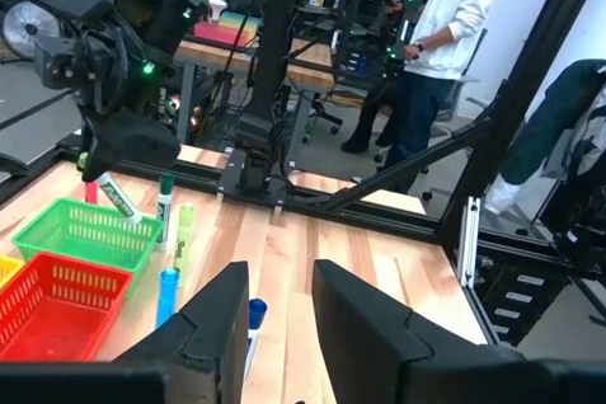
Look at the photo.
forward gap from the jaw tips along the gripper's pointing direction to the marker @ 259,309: 22 centimetres
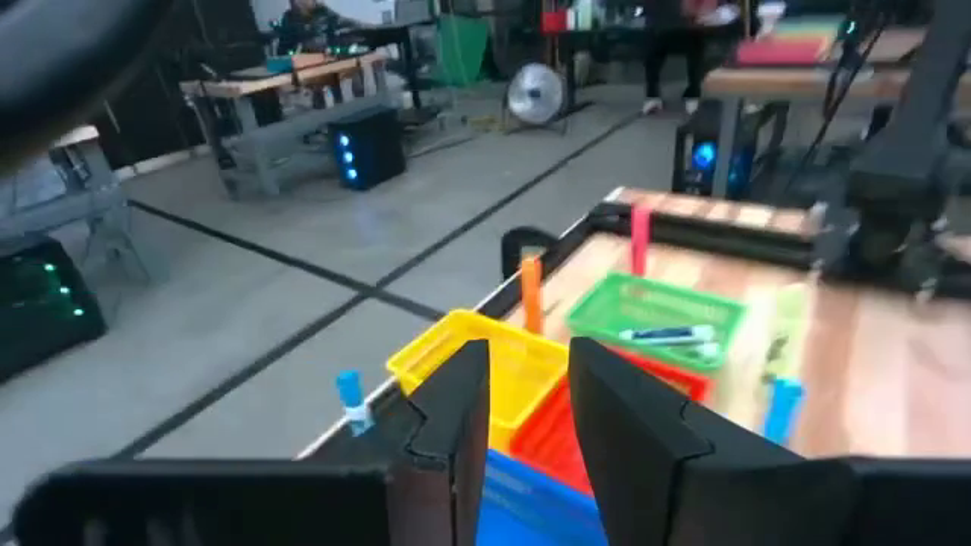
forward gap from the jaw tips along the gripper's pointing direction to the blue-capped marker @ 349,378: 22 centimetres
